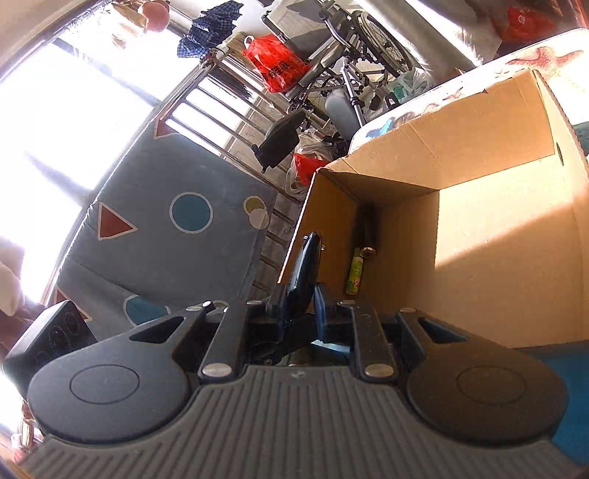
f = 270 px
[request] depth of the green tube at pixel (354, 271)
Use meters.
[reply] 0.381
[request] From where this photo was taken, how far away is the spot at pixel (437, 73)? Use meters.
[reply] 1.017
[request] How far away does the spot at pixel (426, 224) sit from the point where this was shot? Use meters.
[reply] 0.331
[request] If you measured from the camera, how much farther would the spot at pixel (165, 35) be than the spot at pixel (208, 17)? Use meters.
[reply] 0.522
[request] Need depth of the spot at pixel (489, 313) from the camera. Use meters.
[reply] 0.211
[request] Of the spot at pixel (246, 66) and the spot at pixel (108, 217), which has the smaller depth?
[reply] spot at pixel (108, 217)
